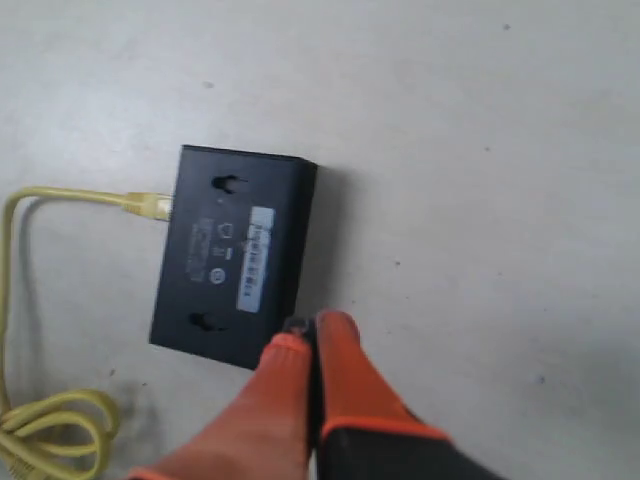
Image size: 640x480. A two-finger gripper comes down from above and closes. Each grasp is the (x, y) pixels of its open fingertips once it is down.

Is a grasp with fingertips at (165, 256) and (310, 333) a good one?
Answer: Yes

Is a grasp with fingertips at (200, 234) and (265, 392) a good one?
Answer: No

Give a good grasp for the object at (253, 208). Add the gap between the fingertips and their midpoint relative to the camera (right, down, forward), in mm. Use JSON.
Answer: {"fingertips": [[162, 219], [329, 311]], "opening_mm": 88, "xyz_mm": [-33, 18, 208]}

